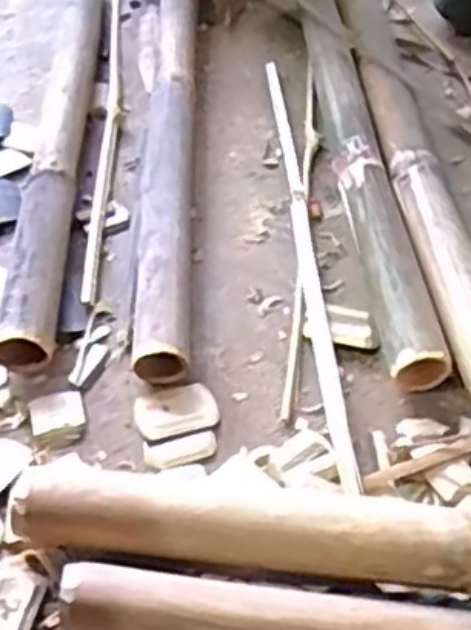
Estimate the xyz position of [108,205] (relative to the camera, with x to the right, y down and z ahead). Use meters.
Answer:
(-0.132, -0.113, 0.880)

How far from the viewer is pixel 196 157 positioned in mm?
914

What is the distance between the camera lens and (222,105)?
3.282ft

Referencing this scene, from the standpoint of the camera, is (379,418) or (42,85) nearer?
(379,418)

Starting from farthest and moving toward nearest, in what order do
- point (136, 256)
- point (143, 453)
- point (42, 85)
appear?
point (42, 85)
point (136, 256)
point (143, 453)

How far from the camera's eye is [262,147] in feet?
3.132

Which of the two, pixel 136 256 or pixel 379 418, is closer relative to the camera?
pixel 379 418

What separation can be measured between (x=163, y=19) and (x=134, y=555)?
27.15 inches

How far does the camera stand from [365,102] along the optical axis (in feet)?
3.119

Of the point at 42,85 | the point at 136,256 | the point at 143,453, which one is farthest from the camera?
the point at 42,85

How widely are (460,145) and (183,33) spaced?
336 mm

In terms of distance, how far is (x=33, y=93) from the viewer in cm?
98.3

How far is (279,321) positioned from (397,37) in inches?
18.14

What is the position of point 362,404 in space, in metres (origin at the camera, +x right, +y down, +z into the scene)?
(0.107, 0.075, 0.742)

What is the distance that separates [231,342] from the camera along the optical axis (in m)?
0.779

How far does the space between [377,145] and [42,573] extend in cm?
54.1

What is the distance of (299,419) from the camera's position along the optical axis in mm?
729

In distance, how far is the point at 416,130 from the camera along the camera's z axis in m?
0.938

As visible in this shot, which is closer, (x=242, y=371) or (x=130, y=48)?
(x=242, y=371)

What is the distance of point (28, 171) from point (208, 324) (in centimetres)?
25.6

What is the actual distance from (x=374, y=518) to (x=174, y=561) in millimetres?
140

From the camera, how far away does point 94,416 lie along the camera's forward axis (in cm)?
72.1

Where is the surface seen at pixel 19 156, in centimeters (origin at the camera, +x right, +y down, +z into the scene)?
(-23.1, -17.0, 90.3)
